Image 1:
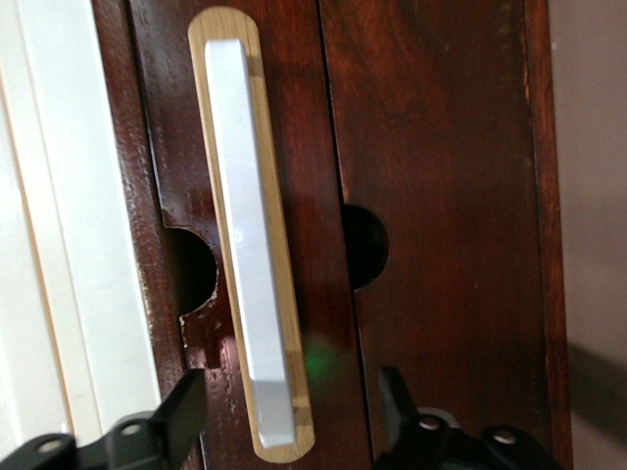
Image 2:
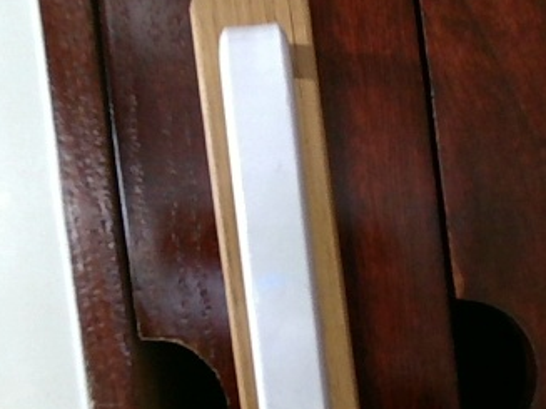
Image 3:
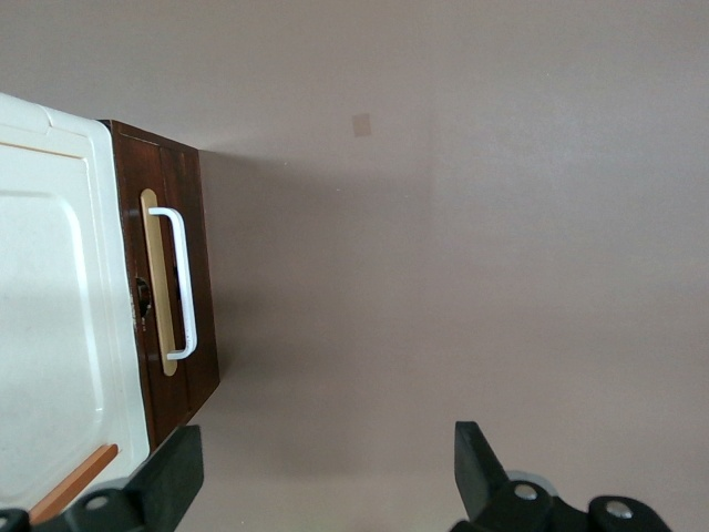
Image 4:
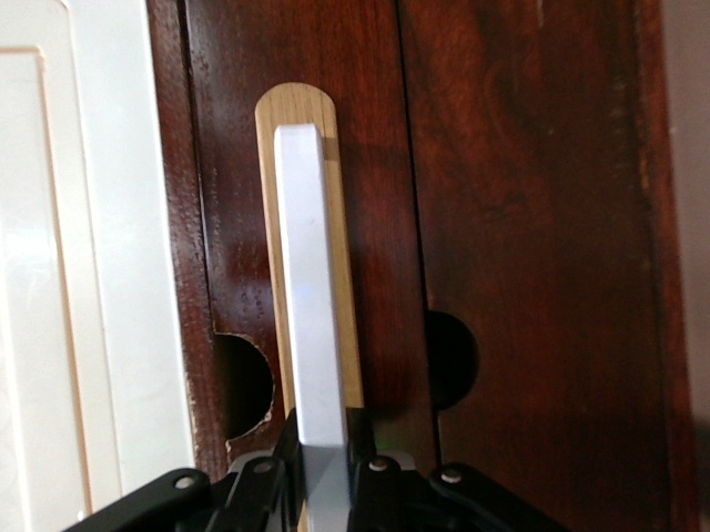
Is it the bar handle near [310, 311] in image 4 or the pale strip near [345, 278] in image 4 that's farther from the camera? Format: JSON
{"value": "pale strip"}
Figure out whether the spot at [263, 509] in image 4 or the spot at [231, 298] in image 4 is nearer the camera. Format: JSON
{"value": "spot at [263, 509] in image 4"}
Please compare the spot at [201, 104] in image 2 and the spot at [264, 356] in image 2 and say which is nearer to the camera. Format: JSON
{"value": "spot at [264, 356] in image 2"}
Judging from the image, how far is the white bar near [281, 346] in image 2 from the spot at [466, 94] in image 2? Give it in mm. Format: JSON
{"value_mm": 78}
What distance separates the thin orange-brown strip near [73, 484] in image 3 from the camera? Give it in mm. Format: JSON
{"value_mm": 328}
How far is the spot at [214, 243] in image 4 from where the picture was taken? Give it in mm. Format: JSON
{"value_mm": 161}
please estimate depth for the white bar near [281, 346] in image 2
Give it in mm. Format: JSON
{"value_mm": 130}
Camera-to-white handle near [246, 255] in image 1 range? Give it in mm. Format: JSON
{"value_mm": 139}
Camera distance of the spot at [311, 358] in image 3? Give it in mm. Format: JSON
{"value_mm": 640}
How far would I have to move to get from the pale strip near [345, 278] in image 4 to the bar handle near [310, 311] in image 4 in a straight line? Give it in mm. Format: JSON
{"value_mm": 28}
